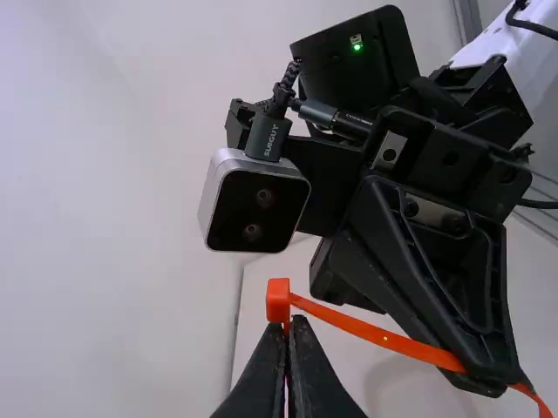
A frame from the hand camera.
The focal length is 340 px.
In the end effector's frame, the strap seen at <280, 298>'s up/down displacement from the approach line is twenty millimetres up.
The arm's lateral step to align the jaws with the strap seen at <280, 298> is two millimetres left.
